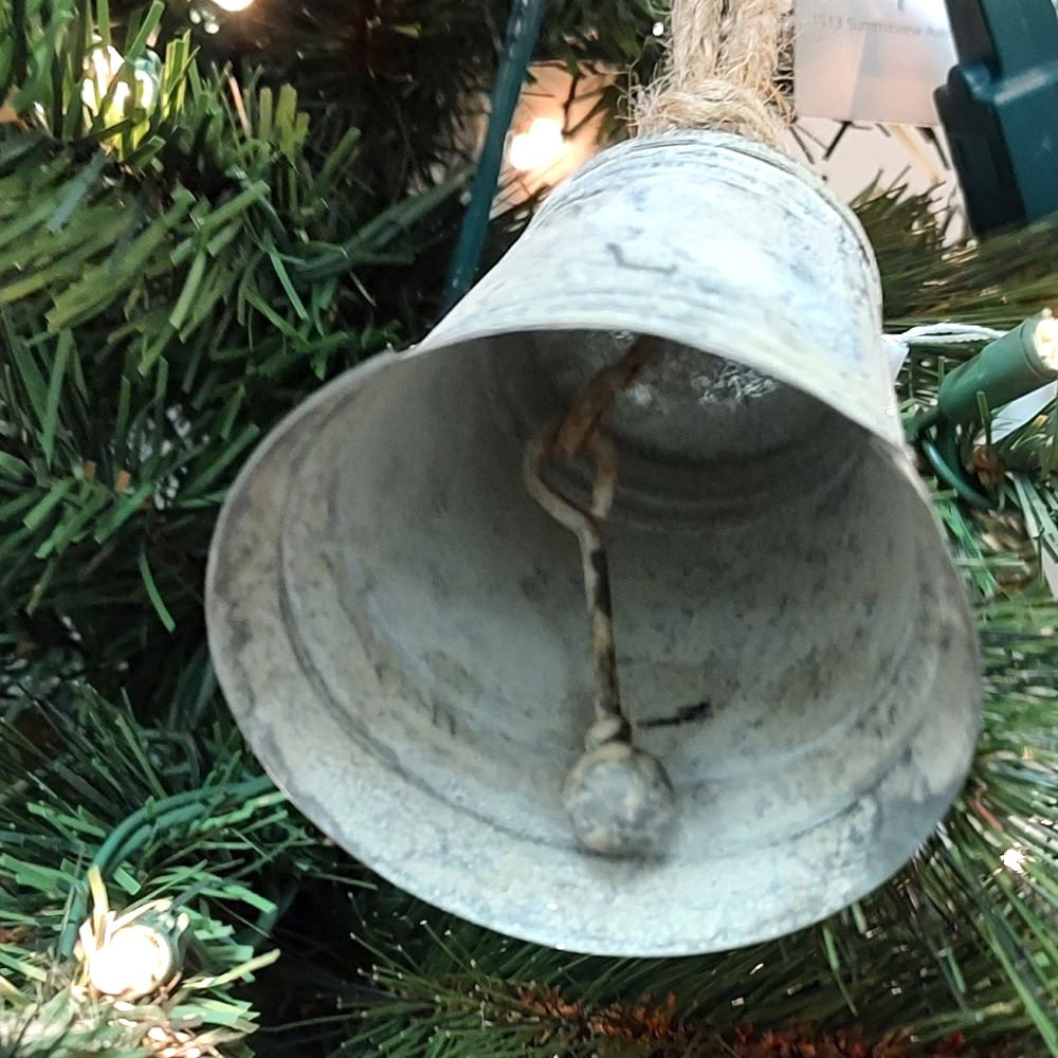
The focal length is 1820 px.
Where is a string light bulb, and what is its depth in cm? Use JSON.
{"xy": [132, 950], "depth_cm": 19.8}
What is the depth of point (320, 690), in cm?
20.7
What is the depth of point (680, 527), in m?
0.24
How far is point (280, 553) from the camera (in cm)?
20.6
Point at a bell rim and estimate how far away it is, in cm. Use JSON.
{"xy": [390, 797], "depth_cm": 20.6}
